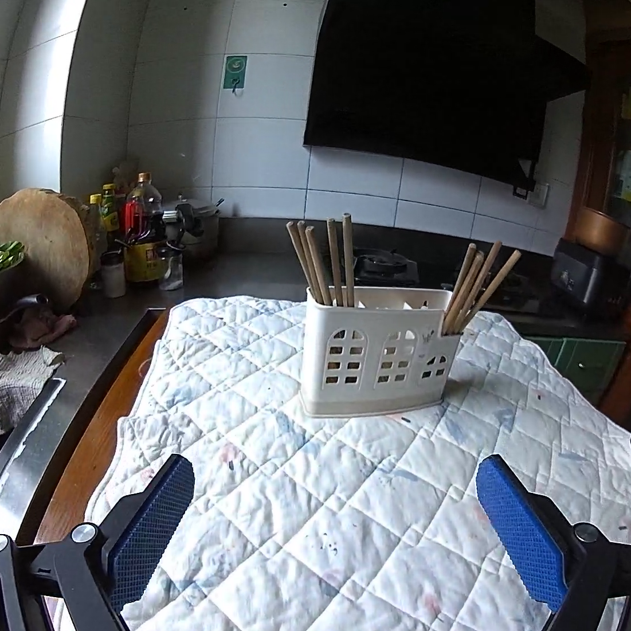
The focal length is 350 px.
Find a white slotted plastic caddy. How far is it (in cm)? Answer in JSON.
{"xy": [381, 356], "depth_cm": 39.2}
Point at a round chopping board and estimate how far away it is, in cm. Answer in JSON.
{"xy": [62, 237], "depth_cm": 52.0}
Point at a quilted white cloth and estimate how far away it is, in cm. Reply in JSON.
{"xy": [333, 565], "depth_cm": 25.3}
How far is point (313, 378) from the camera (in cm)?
39.6
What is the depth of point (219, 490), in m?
0.306
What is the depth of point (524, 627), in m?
0.194
